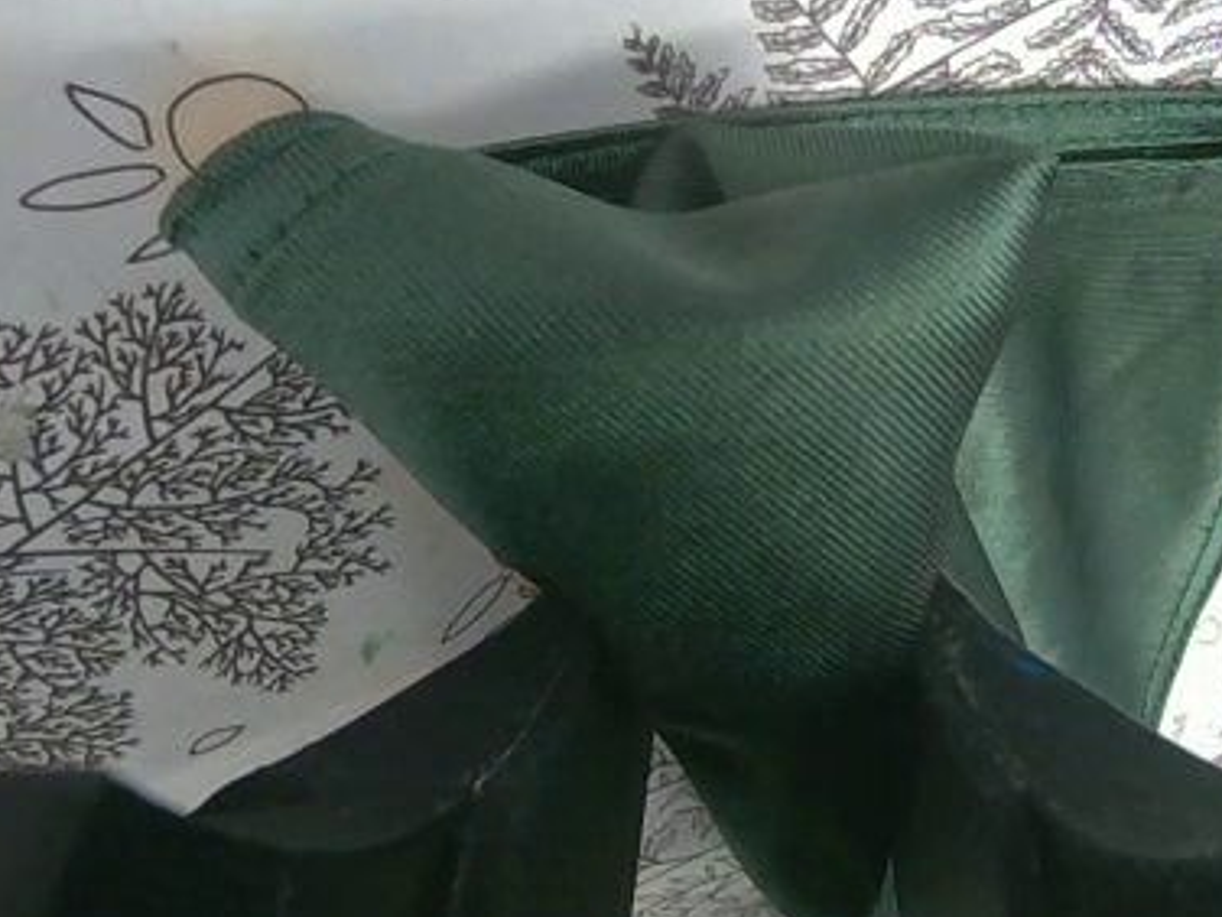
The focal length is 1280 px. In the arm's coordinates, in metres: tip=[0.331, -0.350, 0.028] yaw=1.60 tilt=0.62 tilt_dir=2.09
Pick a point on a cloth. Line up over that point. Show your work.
Cloth: pixel (742, 375)
Where the gripper would land: (722, 516)
Gap right in the picture ≈ -0.015 m
Gap up in the picture ≈ 0.042 m
Picture right, in the arm's axes = (cos(yaw), sin(yaw)) = (cos(1.60), sin(1.60)) = (-0.029, 1.000)
Picture up, in the arm's axes = (-sin(yaw), cos(yaw)) = (-1.000, -0.029)
Move = gap right × picture right + gap up × picture up = -0.015 × (-0.029, 1.000) + 0.042 × (-1.000, -0.029) = (-0.042, -0.016) m
Goal = tip + move = (0.331, -0.350) + (-0.042, -0.016) = (0.289, -0.366) m
Length of the move = √((-0.042)² + (-0.016)²) = 0.045 m
Lined up to begin with (within 0.02 m)? 0.045 ≥ 0.02, so no
